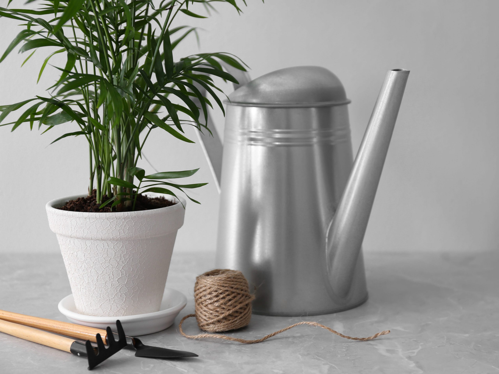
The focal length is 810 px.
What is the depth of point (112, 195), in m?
0.79
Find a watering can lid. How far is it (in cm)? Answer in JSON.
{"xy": [292, 89], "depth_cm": 82.5}
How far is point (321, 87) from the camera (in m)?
0.83
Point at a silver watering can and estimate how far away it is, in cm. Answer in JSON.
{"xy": [299, 188], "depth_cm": 83.4}
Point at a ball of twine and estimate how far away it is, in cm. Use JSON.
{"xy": [234, 307], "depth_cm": 77.9}
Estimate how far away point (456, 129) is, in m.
1.11
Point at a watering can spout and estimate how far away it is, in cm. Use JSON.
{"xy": [364, 184], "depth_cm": 80.9}
